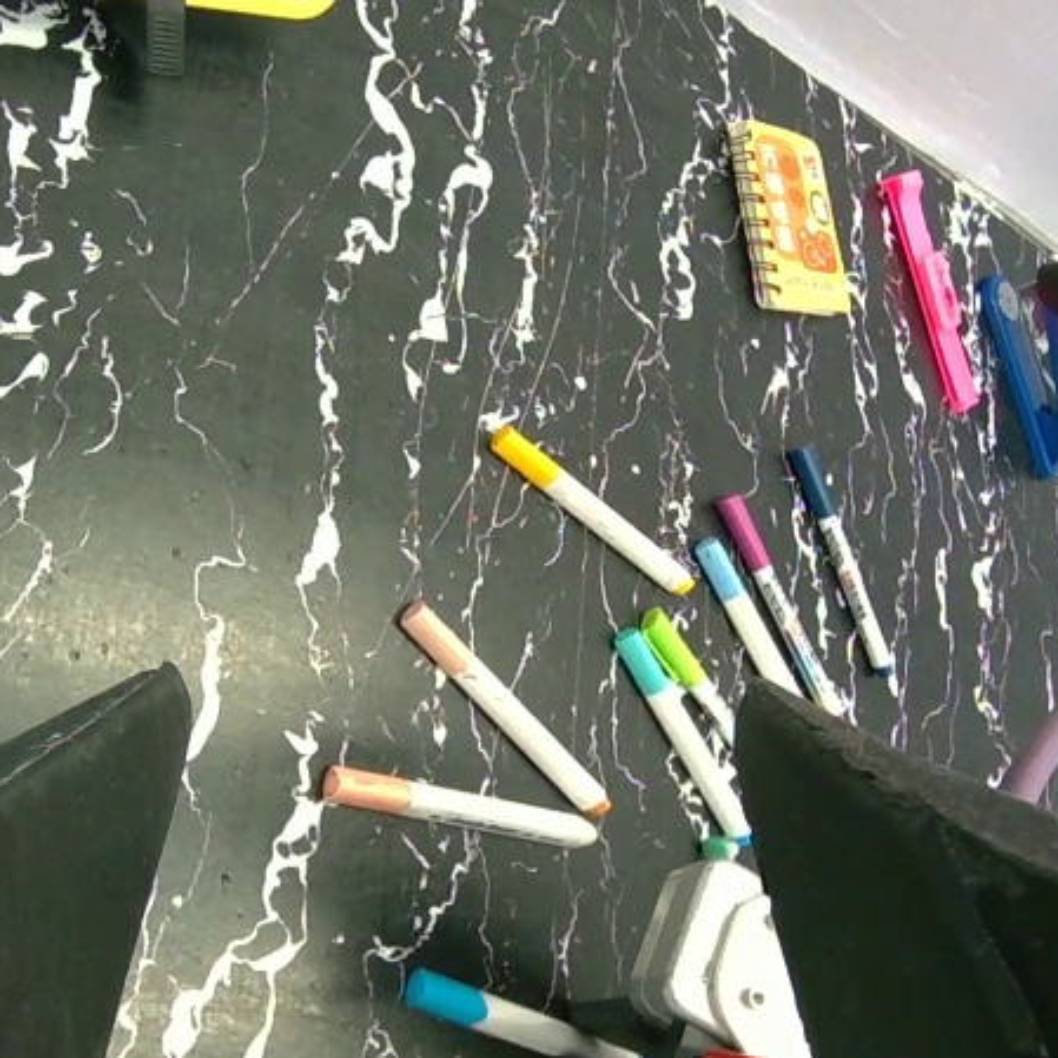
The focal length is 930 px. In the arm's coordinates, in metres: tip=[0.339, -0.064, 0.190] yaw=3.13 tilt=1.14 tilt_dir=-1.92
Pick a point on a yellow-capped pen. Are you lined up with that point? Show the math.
Yellow-capped pen: at (543, 472)
Spot straight below the gripper: (129, 700)
Offset right in the picture ~ 0.161 m
Offset up in the picture ~ 0.098 m
Picture right, in the arm's axes = (cos(yaw), sin(yaw)) = (cos(3.13), sin(3.13)) = (-1.000, 0.012)
Picture up, in the arm's axes = (-sin(yaw), cos(yaw)) = (-0.012, -1.000)
Move = offset right * picture right + offset up * picture up = 0.161 * (-1.000, 0.012) + 0.098 * (-0.012, -1.000) = (-0.162, -0.096) m
New position = tip + move = (0.339, -0.064) + (-0.162, -0.096) = (0.177, -0.160) m
Length of the move = sqrt((-0.162)**2 + (-0.096)**2) = 0.188 m
Lined up (within 0.02 m)? 0.188 >= 0.02, so no
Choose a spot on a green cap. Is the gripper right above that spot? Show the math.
Green cap: at (675, 653)
Spot straight below the gripper: (129, 700)
Offset right in the picture ~ 0.239 m
Offset up in the picture ~ 0.026 m
Picture right, in the arm's axes = (cos(yaw), sin(yaw)) = (cos(3.13), sin(3.13)) = (-1.000, 0.012)
Picture up, in the arm's axes = (-sin(yaw), cos(yaw)) = (-0.012, -1.000)
Move = offset right * picture right + offset up * picture up = 0.239 * (-1.000, 0.012) + 0.026 * (-0.012, -1.000) = (-0.239, -0.023) m
New position = tip + move = (0.339, -0.064) + (-0.239, -0.023) = (0.100, -0.087) m
Length of the move = sqrt((-0.239)**2 + (-0.023)**2) = 0.240 m
Lined up (within 0.02 m)? 0.240 >= 0.02, so no
